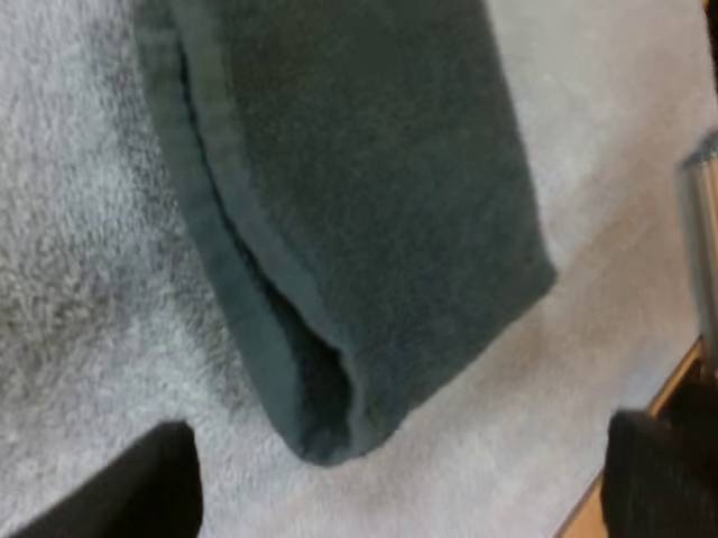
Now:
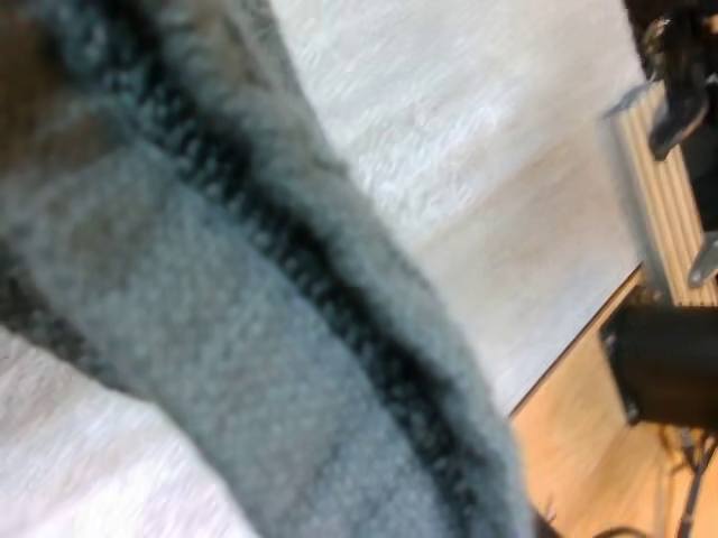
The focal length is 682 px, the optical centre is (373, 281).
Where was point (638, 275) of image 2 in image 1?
[700, 346]
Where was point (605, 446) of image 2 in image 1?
out of view
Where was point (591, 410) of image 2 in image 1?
hidden
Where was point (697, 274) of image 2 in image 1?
out of view
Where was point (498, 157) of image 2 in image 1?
[576, 219]
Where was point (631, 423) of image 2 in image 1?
hidden
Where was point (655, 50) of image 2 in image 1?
hidden
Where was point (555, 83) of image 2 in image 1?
[638, 129]
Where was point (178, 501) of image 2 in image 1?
out of view
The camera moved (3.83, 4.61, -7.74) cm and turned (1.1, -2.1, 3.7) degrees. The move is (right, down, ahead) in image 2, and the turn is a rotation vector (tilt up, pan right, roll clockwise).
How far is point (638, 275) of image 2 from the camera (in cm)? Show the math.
In image 1: (700, 346)
Lens distortion: small
With the camera's turn undone = (700, 346) rotated by (-1.1, 2.1, -3.7) degrees = (736, 338)
Shift in x = 736 - 638 = 98 px
Pixels from centre = 736 - 373 = 363 px
Depth = (focal length * move right - pixels from centre * move ahead) / shift = (682 * 3.83 - 363 * (-7.74)) / 98 = (2612.06 - (-2809.62)) / 98 = 5421.68 / 98 = 55.3 cm
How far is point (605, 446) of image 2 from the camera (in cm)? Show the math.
In image 1: out of view, so can't triangulate
Depth by eye ≈ 51.6 cm
